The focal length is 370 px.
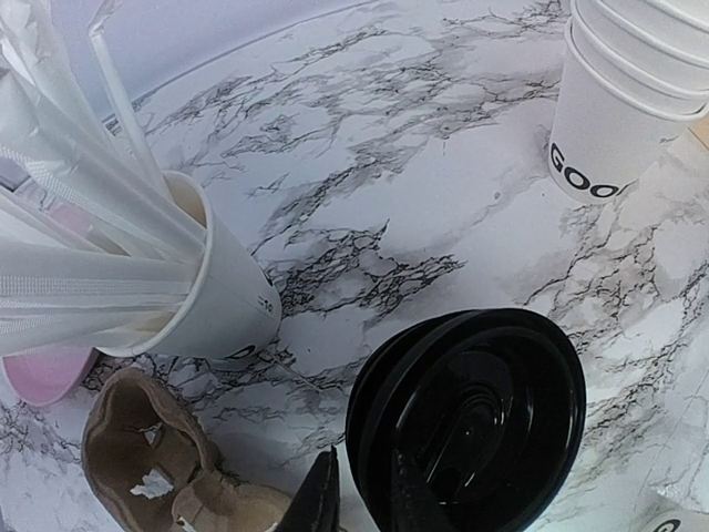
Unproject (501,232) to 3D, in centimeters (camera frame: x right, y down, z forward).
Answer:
(9.1, -2.7, 23.2)

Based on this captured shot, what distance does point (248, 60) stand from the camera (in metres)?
0.343

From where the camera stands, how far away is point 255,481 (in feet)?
0.683

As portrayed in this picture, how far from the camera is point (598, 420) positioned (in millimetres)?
182

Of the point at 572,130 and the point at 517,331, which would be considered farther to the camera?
the point at 572,130

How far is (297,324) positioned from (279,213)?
0.084 metres

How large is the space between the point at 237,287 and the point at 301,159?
5.83 inches

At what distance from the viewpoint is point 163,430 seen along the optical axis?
227mm

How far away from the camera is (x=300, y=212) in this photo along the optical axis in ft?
0.868

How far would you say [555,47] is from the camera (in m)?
0.279

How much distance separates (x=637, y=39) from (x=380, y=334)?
20.6 cm

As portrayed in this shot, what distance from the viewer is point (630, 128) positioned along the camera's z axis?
141 millimetres

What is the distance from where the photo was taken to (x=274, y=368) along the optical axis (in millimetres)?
231

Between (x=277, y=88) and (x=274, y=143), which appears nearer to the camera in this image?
(x=274, y=143)

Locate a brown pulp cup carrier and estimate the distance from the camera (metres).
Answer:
[145, 466], 0.216 metres

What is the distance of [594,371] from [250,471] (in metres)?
0.224

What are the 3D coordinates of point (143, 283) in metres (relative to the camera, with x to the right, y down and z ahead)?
(-0.070, 0.003, 0.106)

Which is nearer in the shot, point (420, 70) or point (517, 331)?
point (517, 331)
